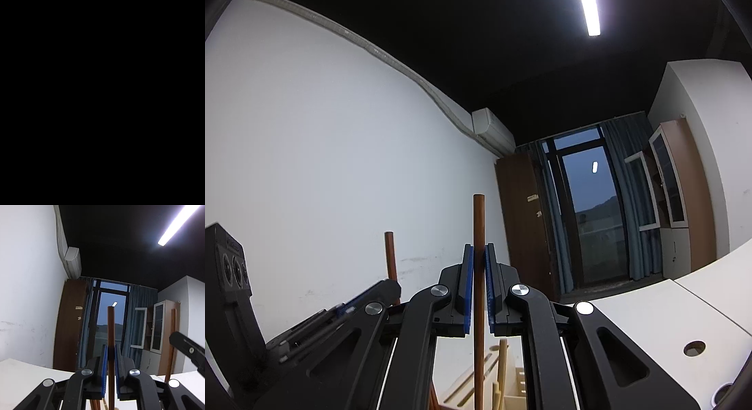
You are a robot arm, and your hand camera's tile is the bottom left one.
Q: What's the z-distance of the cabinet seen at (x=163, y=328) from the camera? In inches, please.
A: 79.1 in.
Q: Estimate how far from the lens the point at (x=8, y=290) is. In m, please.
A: 0.738 m.
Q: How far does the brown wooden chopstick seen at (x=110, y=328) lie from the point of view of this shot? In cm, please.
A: 12.1 cm.
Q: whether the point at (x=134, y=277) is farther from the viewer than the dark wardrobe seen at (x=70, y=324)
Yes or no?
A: Yes.
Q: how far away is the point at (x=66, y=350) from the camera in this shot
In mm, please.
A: 2023 mm.
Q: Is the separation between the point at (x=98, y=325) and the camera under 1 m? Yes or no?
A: No.
